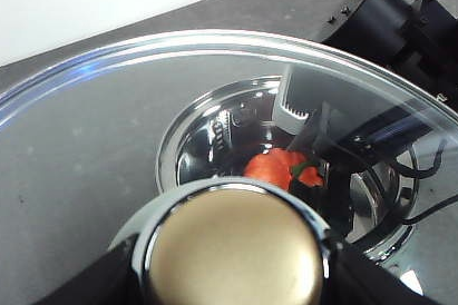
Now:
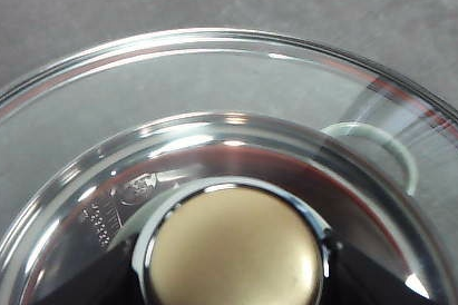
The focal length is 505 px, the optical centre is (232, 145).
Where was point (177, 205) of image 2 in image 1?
moved
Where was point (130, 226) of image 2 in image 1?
moved
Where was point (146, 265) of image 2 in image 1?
moved
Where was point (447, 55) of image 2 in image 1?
out of view
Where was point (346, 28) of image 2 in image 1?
hidden
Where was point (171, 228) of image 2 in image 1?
moved
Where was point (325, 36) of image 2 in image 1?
hidden
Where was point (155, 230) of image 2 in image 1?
moved
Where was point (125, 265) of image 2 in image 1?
on the gripper
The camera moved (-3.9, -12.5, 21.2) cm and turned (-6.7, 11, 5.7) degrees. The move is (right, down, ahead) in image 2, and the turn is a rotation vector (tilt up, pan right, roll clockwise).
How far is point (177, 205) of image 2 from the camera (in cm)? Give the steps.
Match in image 1: it moved, so can't triangulate
Estimated depth ≈ 11.5 cm
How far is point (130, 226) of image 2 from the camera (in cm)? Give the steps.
Match in image 1: it moved, so can't triangulate
Estimated depth ≈ 14.8 cm
